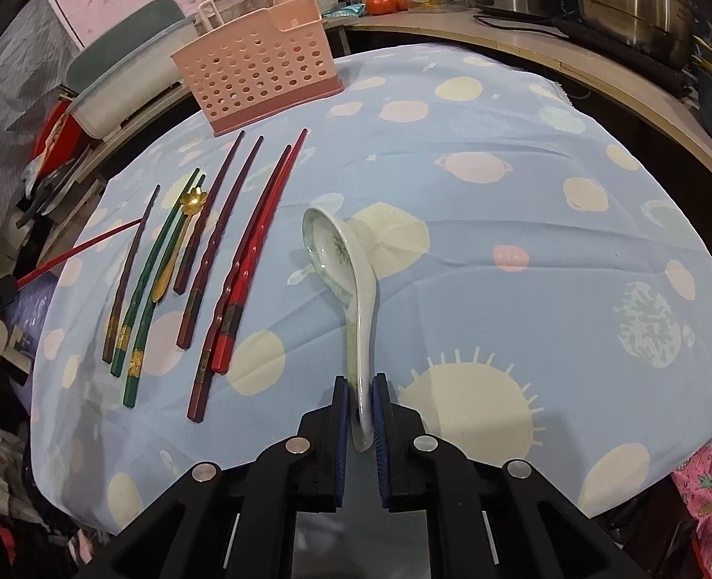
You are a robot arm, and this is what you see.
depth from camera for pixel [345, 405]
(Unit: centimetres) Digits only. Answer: 9.5
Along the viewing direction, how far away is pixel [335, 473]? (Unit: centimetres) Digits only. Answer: 6.4
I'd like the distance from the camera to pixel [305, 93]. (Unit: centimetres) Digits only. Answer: 32.3
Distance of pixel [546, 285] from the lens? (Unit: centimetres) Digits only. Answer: 13.0
